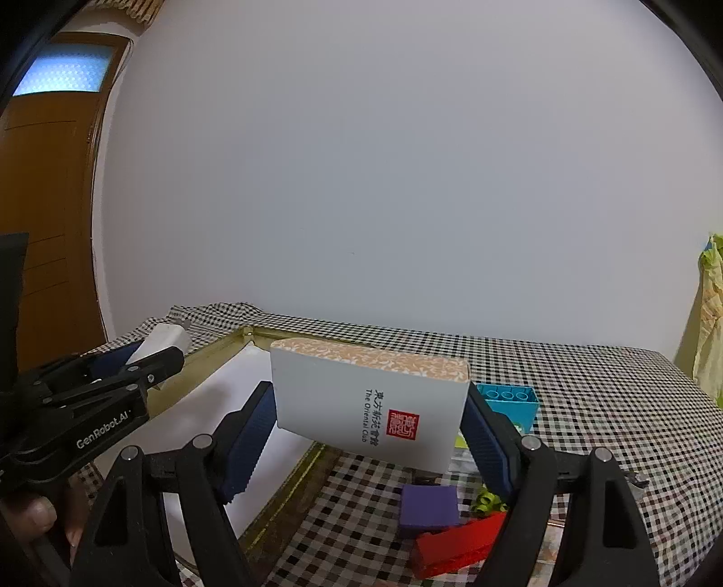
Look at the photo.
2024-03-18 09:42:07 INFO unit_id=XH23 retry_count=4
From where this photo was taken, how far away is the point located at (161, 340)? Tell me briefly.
166mm from the camera.

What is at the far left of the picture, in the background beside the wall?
It is a brown wooden door with a glass pane above it.

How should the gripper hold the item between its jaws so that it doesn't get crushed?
Gently, with light, even pressure.

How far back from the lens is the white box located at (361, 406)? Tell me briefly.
The white box located at (361, 406) sits about 103mm away.

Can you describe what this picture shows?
A gripper holds up a small printed packet above a checkered cloth, with a white-bottomed tray and some colourful blocks behind it, in front of a plain pale wall.

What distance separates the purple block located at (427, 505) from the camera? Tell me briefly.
Its depth is about 149mm.

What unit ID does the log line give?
XH23

